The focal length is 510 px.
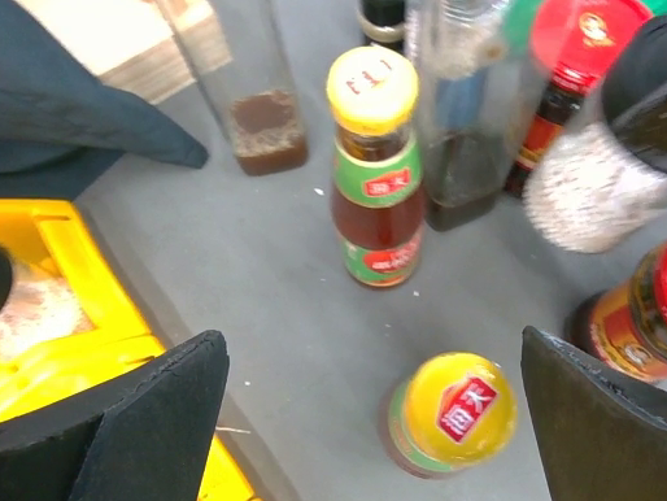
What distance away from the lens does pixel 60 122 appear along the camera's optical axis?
0.999ft

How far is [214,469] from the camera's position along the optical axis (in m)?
0.284

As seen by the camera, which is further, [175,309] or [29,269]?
[175,309]

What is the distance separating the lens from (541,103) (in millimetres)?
267

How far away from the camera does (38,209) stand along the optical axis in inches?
13.76

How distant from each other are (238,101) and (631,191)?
0.228 meters

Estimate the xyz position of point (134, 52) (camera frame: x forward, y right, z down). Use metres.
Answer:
(0.384, -0.144, -0.143)

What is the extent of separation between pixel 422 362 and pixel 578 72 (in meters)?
0.195

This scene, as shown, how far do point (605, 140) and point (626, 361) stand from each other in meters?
0.135

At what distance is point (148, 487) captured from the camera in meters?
0.099

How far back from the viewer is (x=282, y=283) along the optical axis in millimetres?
363

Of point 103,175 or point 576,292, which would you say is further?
point 103,175

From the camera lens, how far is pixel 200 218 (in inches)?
15.29

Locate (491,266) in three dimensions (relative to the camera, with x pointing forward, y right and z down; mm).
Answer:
(352, 112, 12)

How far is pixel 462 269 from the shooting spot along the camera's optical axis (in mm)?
353

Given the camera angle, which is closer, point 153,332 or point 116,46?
point 153,332

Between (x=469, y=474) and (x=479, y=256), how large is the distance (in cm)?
14.6
